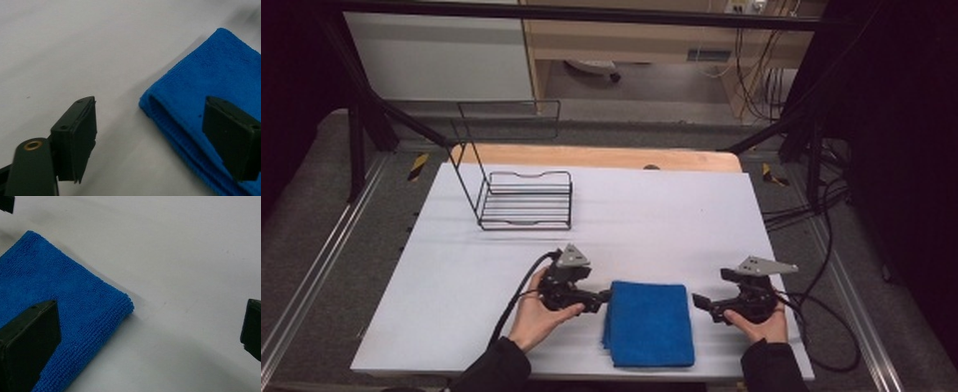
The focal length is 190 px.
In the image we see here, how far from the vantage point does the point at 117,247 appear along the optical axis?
0.697 feet

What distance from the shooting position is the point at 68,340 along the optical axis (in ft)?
0.463

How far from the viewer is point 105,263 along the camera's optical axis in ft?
0.660

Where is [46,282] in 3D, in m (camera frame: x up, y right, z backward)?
(0.011, -0.081, -0.183)

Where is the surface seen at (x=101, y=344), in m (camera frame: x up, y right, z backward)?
(-0.038, -0.022, -0.143)

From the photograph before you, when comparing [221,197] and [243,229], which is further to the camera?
[221,197]

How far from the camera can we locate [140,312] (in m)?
0.159

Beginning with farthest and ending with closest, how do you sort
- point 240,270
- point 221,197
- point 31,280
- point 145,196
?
1. point 145,196
2. point 221,197
3. point 31,280
4. point 240,270

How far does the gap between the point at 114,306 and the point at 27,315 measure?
78 millimetres

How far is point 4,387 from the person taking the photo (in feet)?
0.201

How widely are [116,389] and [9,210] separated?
254mm

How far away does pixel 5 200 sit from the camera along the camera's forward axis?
0.237 meters

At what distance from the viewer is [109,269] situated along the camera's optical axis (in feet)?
0.639

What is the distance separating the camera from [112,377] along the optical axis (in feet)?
0.437

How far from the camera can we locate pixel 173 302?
6.23 inches

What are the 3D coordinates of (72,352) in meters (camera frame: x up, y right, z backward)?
(-0.041, -0.041, -0.135)

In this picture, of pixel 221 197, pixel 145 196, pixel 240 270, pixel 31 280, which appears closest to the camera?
pixel 240 270

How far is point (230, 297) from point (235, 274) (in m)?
0.024

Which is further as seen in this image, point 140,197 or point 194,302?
point 140,197

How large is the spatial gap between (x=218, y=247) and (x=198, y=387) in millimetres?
129

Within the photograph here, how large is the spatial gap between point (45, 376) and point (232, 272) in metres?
0.166

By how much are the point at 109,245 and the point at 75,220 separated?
8.5 cm

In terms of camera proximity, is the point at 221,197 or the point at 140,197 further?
the point at 140,197
